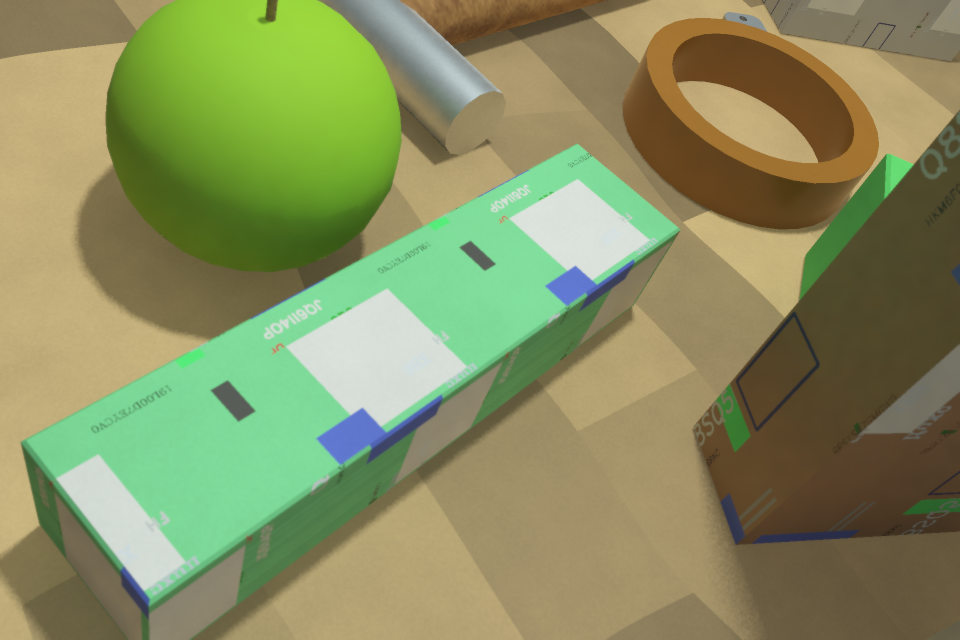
The box at (333, 395) lies at roughly 19.9 cm from the camera.
The real-world distance between the box at (333, 395) and the surface at (311, 219) is approximately 5.0 cm.
The surface at (460, 451) sits 24.4 cm from the camera.
The distance from the camera to the surface at (311, 219) is 22.6 cm.
Measured from the camera, the closer of the surface at (855, 165) and the surface at (607, 462) is the surface at (607, 462).
The distance from the camera to the surface at (649, 96) is 33.8 cm.
Straight-line distance, the surface at (941, 118) to the surface at (460, 451): 31.5 cm.
The surface at (941, 118) has a depth from the camera of 42.7 cm.
